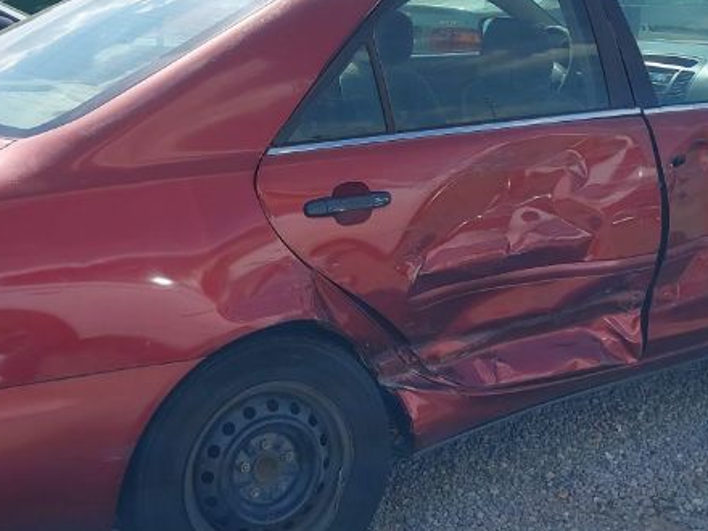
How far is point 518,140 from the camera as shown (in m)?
3.14

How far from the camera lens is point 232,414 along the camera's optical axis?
2.80 metres

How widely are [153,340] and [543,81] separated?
140 centimetres

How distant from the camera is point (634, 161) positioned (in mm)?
3335

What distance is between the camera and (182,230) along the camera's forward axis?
8.64 feet

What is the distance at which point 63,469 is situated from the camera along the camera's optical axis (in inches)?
103

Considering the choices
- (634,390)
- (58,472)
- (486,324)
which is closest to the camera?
(58,472)

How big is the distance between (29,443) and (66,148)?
65 centimetres

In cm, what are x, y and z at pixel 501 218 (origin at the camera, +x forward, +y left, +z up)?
(310, -40, 13)

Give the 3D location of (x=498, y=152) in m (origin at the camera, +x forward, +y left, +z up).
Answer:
(3.10, -0.39, 0.31)

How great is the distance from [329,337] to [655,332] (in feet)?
3.84

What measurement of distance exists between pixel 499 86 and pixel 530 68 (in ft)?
0.43

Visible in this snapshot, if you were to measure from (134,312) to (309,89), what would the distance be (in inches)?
28.2

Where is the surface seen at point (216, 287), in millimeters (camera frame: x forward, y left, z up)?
(2660, 317, -49)

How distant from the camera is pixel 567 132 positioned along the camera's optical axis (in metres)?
3.22

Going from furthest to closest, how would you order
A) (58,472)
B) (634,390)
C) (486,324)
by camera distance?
(634,390) → (486,324) → (58,472)

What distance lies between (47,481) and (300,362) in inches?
25.3

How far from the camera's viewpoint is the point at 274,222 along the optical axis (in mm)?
2741

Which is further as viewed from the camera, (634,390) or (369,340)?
(634,390)

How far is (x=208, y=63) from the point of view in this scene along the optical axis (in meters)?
2.75

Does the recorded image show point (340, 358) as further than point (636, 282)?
No

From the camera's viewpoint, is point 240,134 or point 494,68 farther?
point 494,68

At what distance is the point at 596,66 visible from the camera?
3.36m
